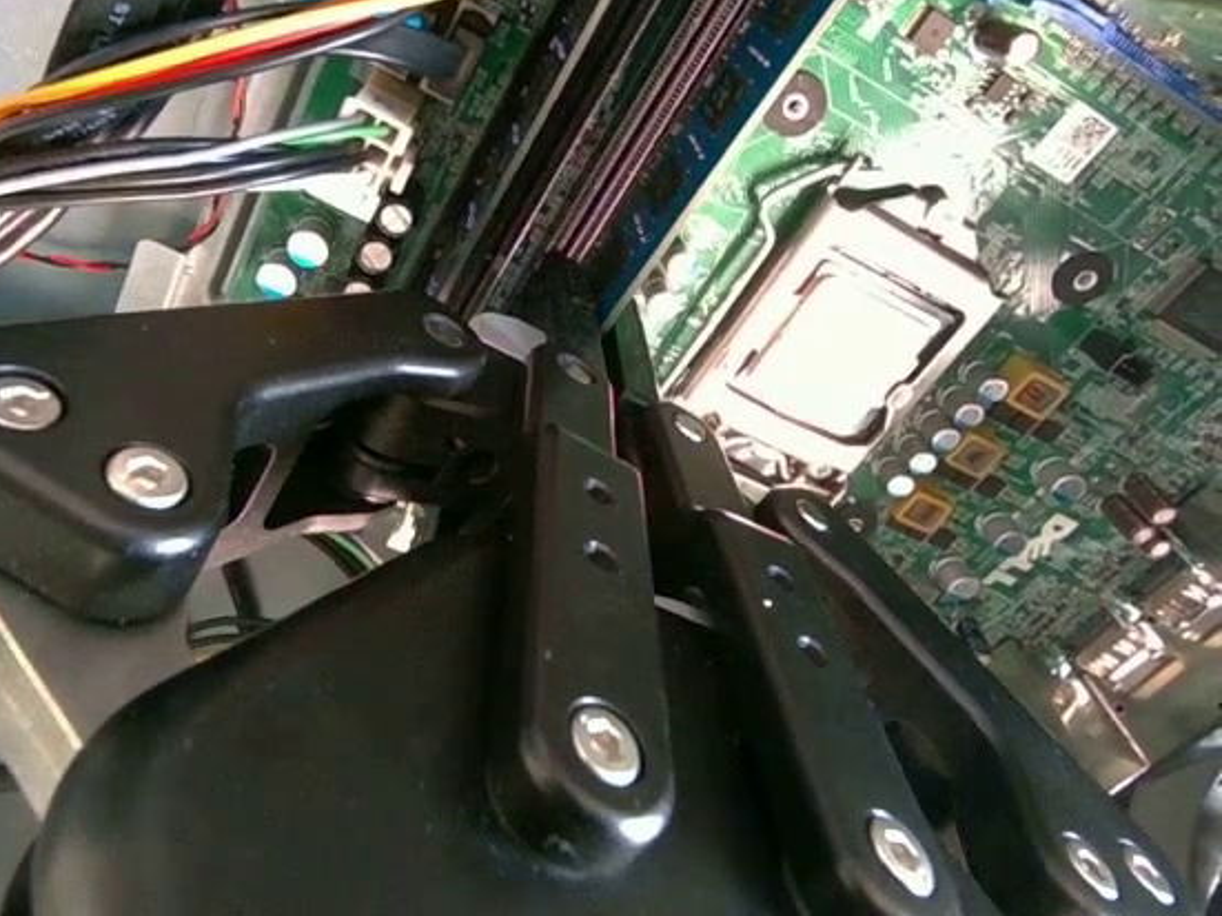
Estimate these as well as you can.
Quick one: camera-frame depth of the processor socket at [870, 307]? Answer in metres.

About 0.178 m

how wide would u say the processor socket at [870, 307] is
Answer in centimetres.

About 5.5 cm

